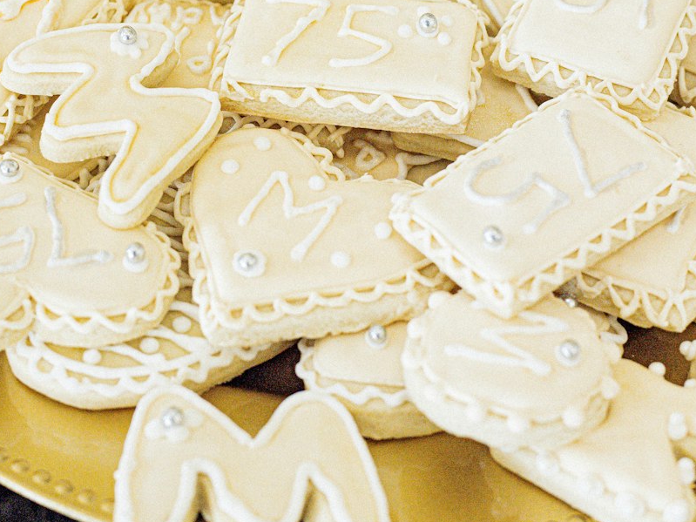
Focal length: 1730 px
(1) So how far is the heart-shaped cookie seen at x=22, y=270 from the iced sugar cookie seen at x=543, y=199, in cm?
Solution: 14 cm
